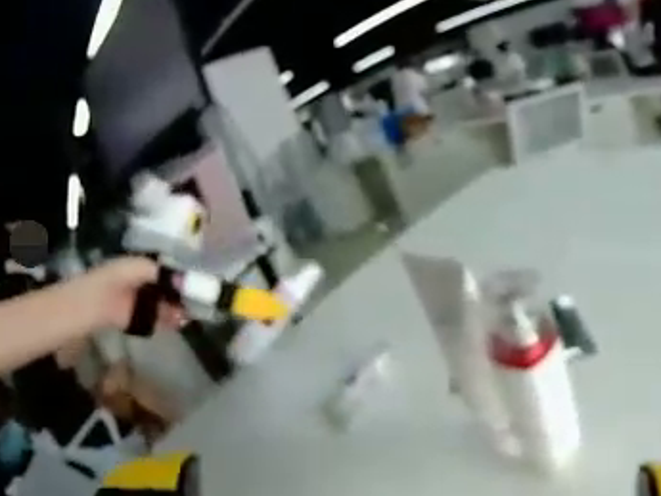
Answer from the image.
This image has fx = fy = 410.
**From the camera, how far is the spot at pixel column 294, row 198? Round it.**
4.2m

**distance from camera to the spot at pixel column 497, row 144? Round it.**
2.4m

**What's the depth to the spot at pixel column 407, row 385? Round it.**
0.4m

